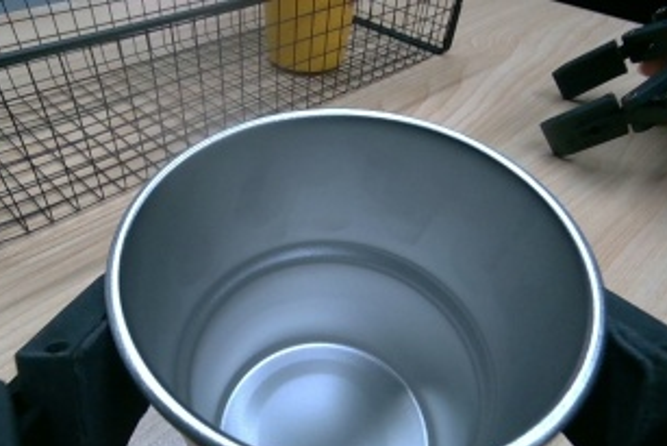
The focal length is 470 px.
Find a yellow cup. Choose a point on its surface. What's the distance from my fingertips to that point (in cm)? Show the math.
Where the fingertips would meet: pixel (329, 292), depth ≈ 11.4 cm
Yellow cup: pixel (309, 25), depth ≈ 32.2 cm
Forward = object depth − fingertip depth = 32.2 − 11.4 = 20.8 cm
Right of the fingertips ≈ 0.4 cm
Down from the fingertips ≈ -16.9 cm
Straight-line distance = √(forward² + right² + down²) = √(20.8² + 0.4² + (-16.9)²) = 26.8 cm
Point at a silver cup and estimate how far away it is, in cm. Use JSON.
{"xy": [355, 290], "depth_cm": 12.4}
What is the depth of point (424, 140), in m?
0.09
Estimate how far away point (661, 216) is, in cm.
24.8
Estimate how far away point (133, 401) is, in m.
0.08
